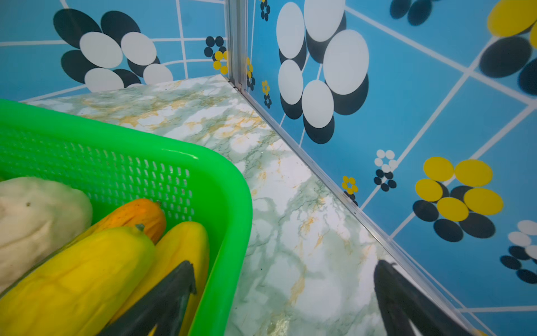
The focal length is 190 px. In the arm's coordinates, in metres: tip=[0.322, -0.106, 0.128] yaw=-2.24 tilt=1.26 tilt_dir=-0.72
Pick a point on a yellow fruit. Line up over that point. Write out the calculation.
Yellow fruit: pixel (79, 262)
Spot straight below the gripper: (258, 315)
Error right in the image: about -0.111 m
Error up in the image: about 0.005 m
Image right, in the arm's axes = (cos(yaw), sin(yaw)) = (cos(-2.24), sin(-2.24)) = (-0.620, -0.784)
Image up, in the arm's axes = (-sin(yaw), cos(yaw)) = (0.784, -0.620)
Move = error right * image right + error up * image up = -0.111 * (-0.620, -0.784) + 0.005 * (0.784, -0.620) = (0.073, 0.084) m
Target = tip + move = (0.322, -0.106) + (0.073, 0.084) = (0.395, -0.022) m
Distance to move = sqrt(0.073^2 + 0.084^2) = 0.111 m
Lined up before the move (within 0.02 m)? 0.111 >= 0.02, so no
